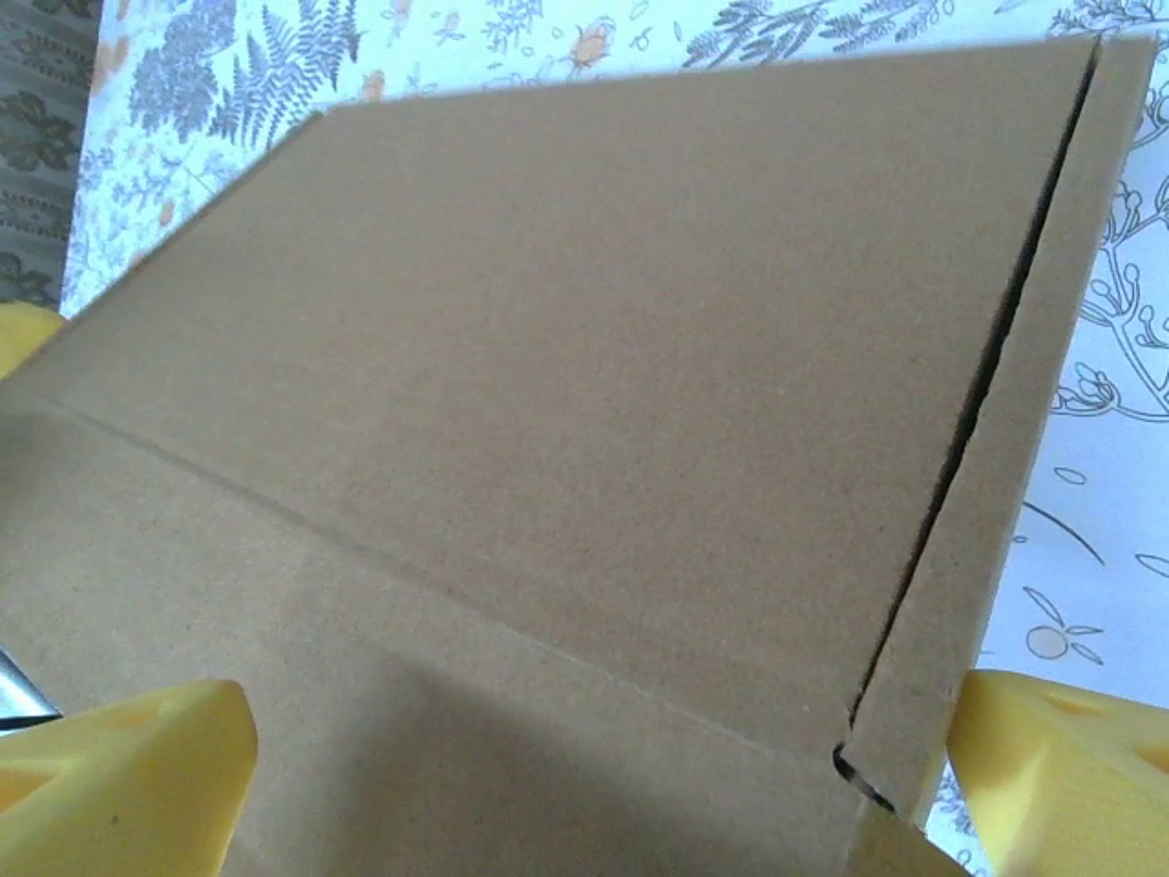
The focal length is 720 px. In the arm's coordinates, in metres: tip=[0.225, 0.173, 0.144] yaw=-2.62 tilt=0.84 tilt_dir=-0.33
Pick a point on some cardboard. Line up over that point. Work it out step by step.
Cardboard: pixel (567, 437)
Going straight down, the gripper lands at: (598, 709)
Gap right in the image: about -0.017 m
Gap up in the image: about 0.040 m
Image right, in the arm's axes = (cos(yaw), sin(yaw)) = (cos(-2.62), sin(-2.62)) = (-0.867, -0.498)
Image up, in the arm's axes = (-sin(yaw), cos(yaw)) = (0.498, -0.867)
Move = gap right * image right + gap up * image up = -0.017 * (-0.867, -0.498) + 0.040 * (0.498, -0.867) = (0.035, -0.026) m
Goal = tip + move = (0.225, 0.173) + (0.035, -0.026) = (0.260, 0.147) m
Distance to move = sqrt(0.035^2 + (-0.026)^2) = 0.044 m
Already lined up (within 0.02 m)? 0.044 >= 0.02, so no
